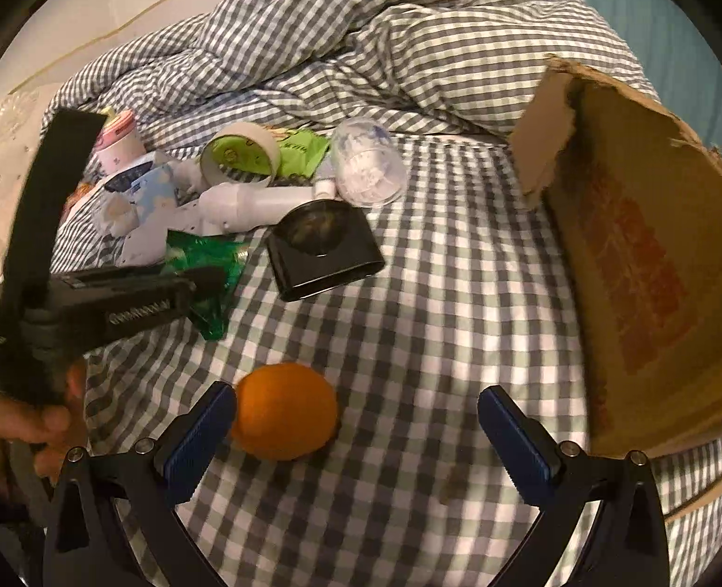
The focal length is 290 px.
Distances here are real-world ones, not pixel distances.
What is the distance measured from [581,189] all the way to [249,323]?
245 mm

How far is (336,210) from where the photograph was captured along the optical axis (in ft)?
0.60

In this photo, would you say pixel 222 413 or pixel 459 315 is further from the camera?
pixel 459 315

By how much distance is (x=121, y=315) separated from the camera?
83 mm

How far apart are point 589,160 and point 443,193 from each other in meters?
0.14

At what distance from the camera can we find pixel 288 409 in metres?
0.12

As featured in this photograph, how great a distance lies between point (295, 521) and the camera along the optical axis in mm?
108

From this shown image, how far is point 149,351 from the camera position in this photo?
0.18 meters

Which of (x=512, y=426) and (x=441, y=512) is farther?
(x=441, y=512)

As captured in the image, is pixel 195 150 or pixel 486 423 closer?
pixel 486 423

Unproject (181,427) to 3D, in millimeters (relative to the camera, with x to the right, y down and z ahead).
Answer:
(-54, 40, 69)

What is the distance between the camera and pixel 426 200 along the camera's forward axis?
0.25 m

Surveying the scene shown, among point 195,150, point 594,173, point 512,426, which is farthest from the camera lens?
point 195,150

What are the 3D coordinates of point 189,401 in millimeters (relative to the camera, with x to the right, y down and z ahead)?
(-107, 67, 149)

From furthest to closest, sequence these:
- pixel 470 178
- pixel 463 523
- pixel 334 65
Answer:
pixel 334 65 > pixel 470 178 > pixel 463 523

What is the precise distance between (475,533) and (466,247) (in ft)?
0.63

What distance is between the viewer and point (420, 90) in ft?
0.95

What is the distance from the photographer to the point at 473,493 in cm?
11.2

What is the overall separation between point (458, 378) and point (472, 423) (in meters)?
0.03

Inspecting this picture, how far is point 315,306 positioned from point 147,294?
111 millimetres

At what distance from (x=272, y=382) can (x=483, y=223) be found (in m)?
0.20

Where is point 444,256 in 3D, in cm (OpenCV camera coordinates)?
(6.2, -2.8, 20.7)

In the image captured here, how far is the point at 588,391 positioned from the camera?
0.400 ft
